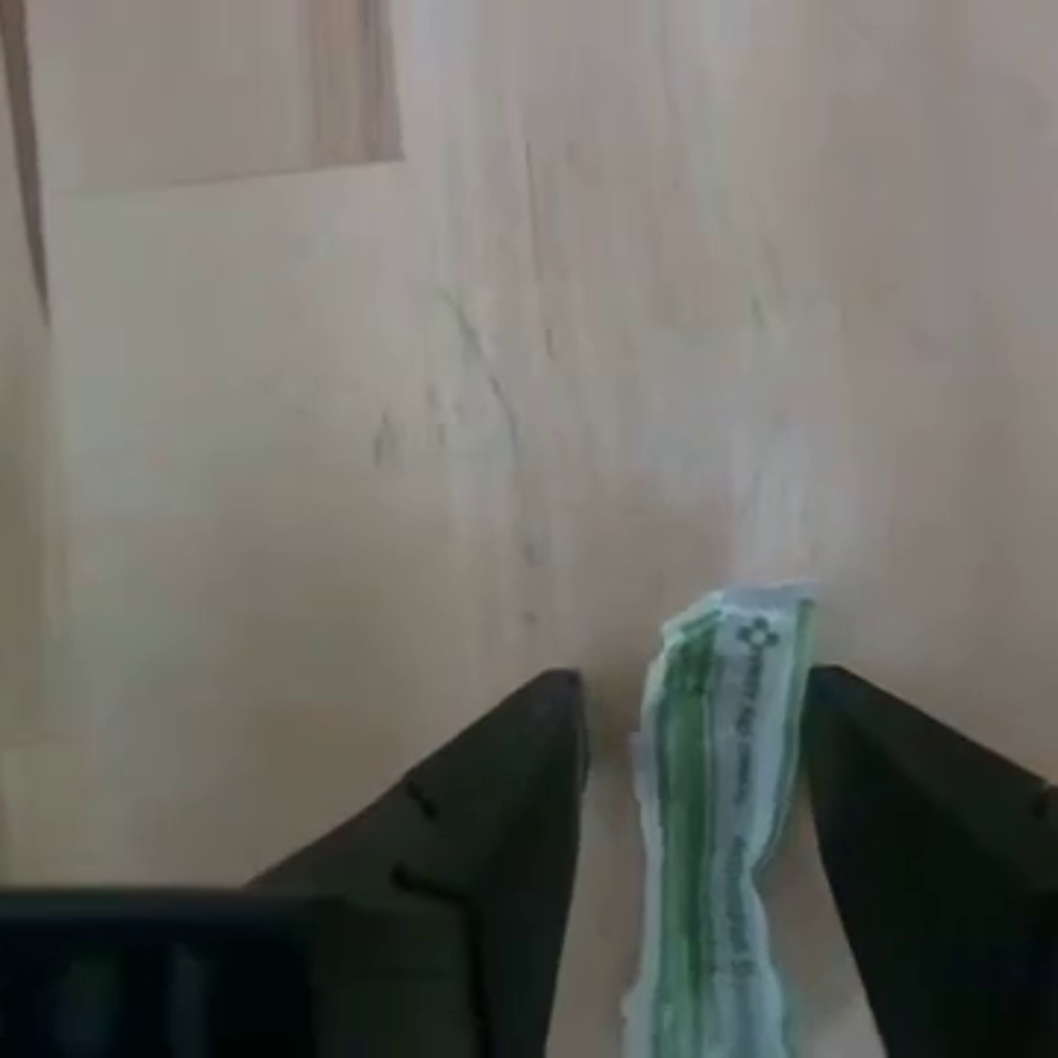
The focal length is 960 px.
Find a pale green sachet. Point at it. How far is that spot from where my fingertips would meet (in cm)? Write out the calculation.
Where the fingertips would meet: pixel (690, 703), depth ~ 11.0 cm
Pale green sachet: pixel (727, 765), depth ~ 10.5 cm
Forward = object depth - fingertip depth = 10.5 - 11.0 = -0.5 cm
Right of the fingertips ~ 0.4 cm
Down from the fingertips ~ 0.6 cm
Distance = sqrt(forward**2 + right**2 + down**2) = sqrt((-0.5)**2 + 0.4**2 + 0.6**2) = 0.9 cm
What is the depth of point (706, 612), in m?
0.106
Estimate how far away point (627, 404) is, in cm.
10.8
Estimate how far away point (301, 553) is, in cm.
10.6
